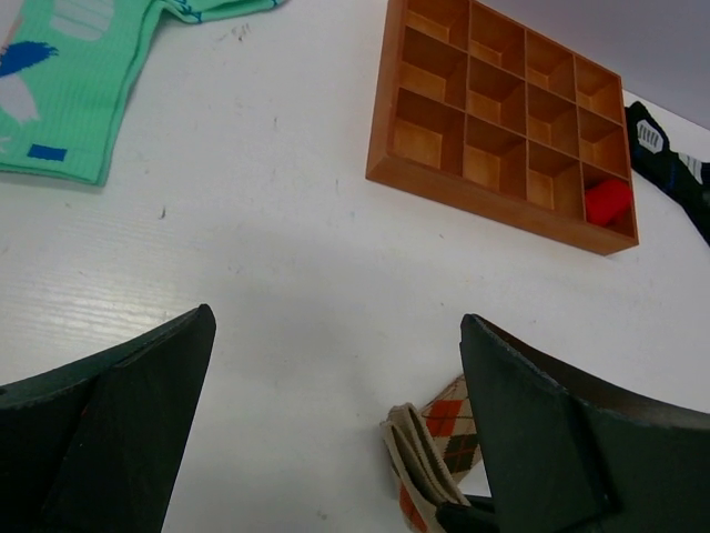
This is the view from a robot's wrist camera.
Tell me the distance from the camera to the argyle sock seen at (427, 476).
0.253 meters.
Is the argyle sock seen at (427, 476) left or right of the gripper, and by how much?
Right 0.050 meters.
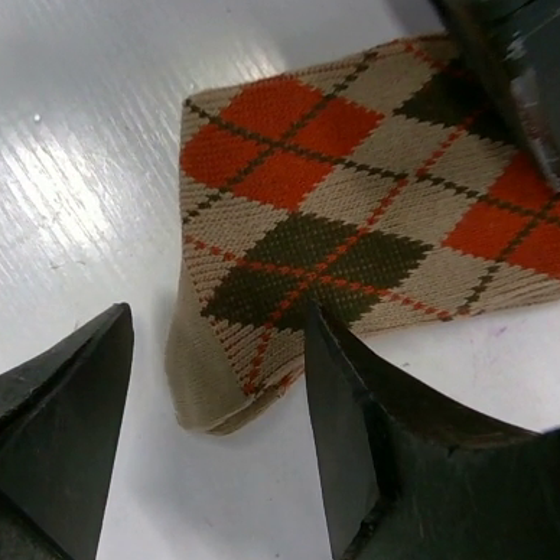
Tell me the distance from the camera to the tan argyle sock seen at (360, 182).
0.154 meters.
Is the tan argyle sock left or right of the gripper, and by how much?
Right 0.039 meters.
